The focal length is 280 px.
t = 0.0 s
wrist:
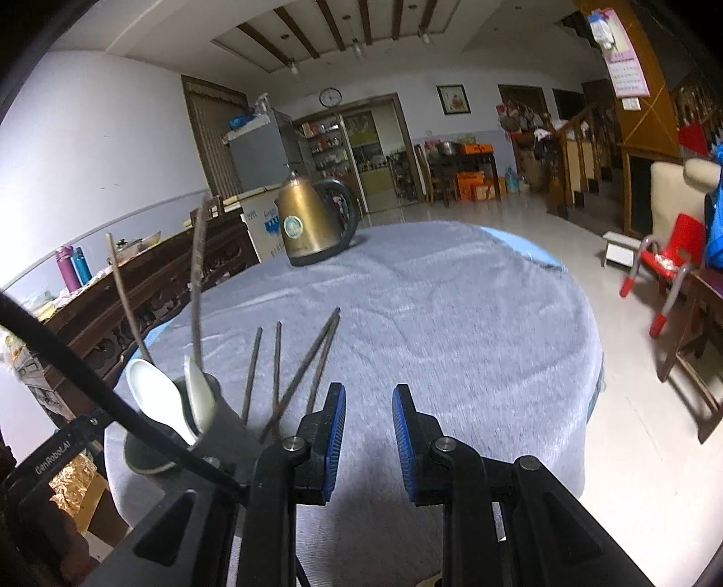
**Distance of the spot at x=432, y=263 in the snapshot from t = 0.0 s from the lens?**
46cm

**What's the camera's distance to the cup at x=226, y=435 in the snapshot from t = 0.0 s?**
12cm

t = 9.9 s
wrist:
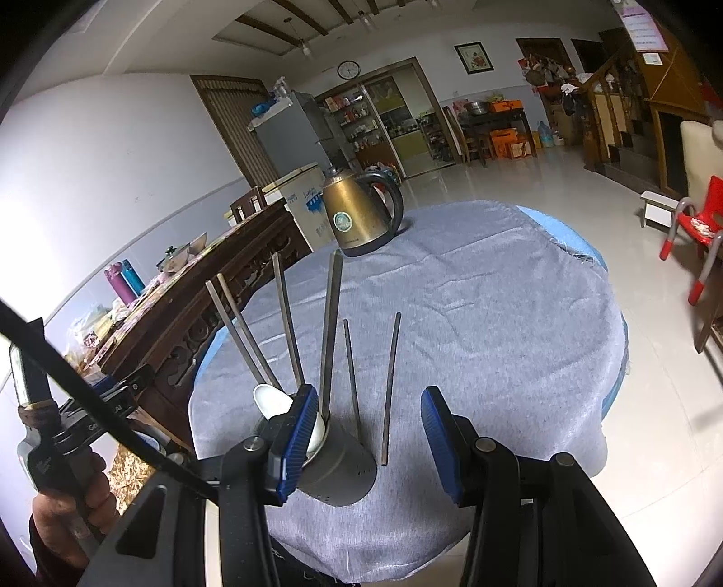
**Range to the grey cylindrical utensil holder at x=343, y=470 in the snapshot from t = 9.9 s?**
20cm

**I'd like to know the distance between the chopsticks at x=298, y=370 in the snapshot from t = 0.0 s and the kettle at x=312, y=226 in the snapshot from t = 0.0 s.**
41cm

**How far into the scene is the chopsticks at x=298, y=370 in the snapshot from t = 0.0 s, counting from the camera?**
30cm

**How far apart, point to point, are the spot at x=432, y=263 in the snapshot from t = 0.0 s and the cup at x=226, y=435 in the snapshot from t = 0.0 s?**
42cm

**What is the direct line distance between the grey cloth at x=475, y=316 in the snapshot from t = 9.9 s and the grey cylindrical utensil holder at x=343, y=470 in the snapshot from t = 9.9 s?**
26cm

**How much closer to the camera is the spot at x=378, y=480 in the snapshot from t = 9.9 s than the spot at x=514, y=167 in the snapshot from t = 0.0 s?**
360cm

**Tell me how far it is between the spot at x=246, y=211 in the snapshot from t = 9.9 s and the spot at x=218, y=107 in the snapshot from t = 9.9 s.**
184cm

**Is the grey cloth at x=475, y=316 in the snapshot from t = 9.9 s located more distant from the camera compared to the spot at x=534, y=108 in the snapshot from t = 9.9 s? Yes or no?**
no

